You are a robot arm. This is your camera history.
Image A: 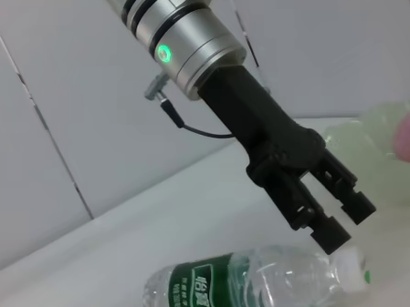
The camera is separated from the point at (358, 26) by 780 millimeters.
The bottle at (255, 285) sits 407 millimeters from the camera.
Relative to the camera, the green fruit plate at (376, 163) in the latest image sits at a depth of 612 millimeters.
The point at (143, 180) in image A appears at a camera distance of 992 millimeters.
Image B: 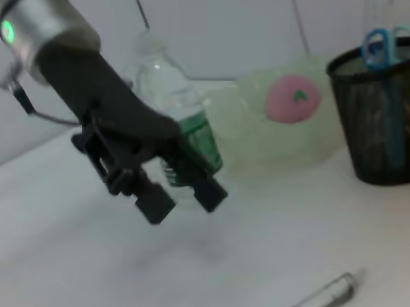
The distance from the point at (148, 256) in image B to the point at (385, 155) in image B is 223 millimeters.
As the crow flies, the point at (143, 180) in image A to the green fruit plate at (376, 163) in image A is 485 millimeters.
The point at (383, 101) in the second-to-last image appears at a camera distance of 812 millimeters.
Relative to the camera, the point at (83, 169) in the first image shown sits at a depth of 944 millimeters.
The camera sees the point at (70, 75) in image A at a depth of 920 millimeters.
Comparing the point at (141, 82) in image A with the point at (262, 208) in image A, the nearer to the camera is the point at (262, 208) in image A.
